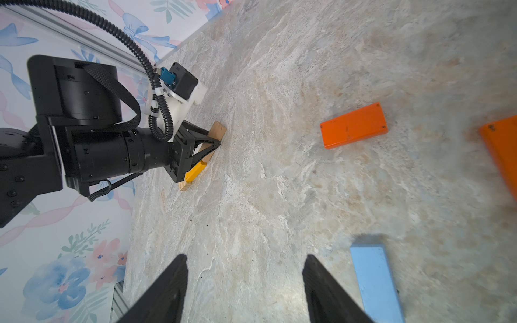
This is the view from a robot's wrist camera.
Prompt: What's the minimum gripper opening that fits around the orange bar at <353, 126> in centimetres? Digits only.
Response: 3.2

Prompt: How far from the camera would you say the orange bar at <353, 126> is in centimetres? Digits only.
Response: 19.7

Prompt: Report the depth value at the light blue bar at <375, 279>. [centimetres] Digits only.
Response: 16.8

Prompt: Compute the norm of the vector from the orange bar at <353, 126> to the light blue bar at <375, 279>. [centimetres] Digits only.
Response: 14.2

